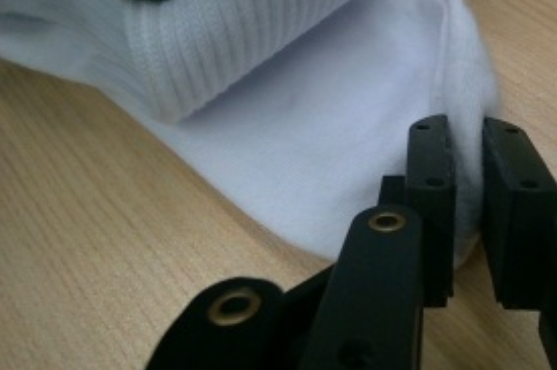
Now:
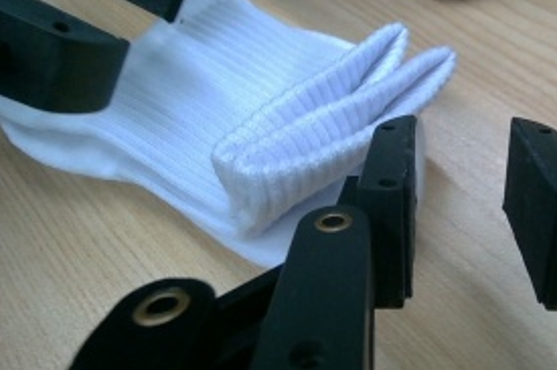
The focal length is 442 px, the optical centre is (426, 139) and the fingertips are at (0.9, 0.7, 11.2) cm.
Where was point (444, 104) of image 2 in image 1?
[507, 49]
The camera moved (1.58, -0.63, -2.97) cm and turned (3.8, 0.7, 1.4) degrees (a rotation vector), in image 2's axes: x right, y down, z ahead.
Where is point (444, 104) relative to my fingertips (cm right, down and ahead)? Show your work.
In image 1: (507, 49)
Lens distortion: small
With the camera's turn undone = (507, 49) rotated by (-3.8, -0.7, -1.4) degrees = (499, 77)
Disparity in x = 499 - 444 = 55 px
Pixels from centre = 499 - 426 = 73 px
Depth = (focal length * move right - pixels from centre * move ahead) / disparity = (442 * 1.58 - 73 * (-2.97)) / 55 = (698.36 - (-216.81)) / 55 = 915.17 / 55 = 16.6 cm
Right of the camera = (x - centre x) * depth / focal length = (444 - 426) * 16.6 / 442 = 0.7 cm
Down from the camera = (y - centre y) * depth / focal length = (104 - 139) * 16.6 / 442 = -1.3 cm
Offset = (right, down, depth) - fingertips = (0.7, -1.3, 16.6) - (0.9, 0.7, 11.2) = (-0.2, -2.0, 5.4) cm
Between the fingers? no
